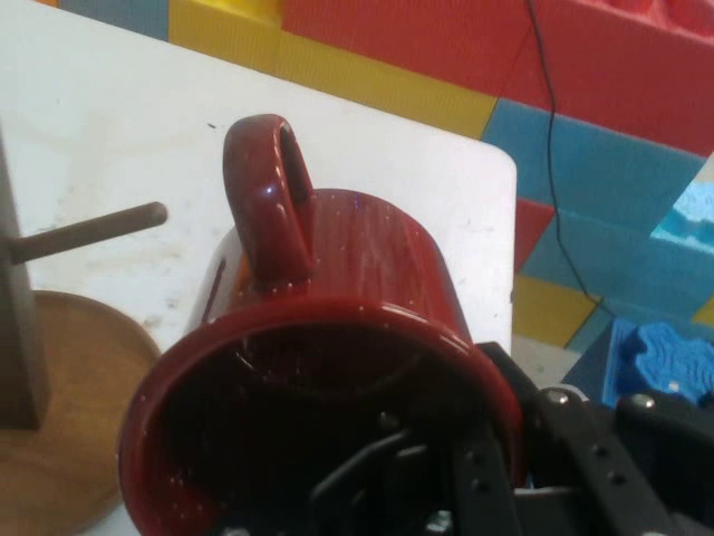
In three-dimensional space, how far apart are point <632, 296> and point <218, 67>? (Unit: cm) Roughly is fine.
Roughly 79 cm in a straight line.
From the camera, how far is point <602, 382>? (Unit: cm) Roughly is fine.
Around 82 cm.
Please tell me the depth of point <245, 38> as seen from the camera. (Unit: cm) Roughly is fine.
About 87 cm from the camera.
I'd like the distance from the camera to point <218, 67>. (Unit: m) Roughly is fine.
It's about 0.61 m away.
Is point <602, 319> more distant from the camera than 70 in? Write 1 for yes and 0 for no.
0
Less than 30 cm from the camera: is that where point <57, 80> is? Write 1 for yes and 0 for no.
0
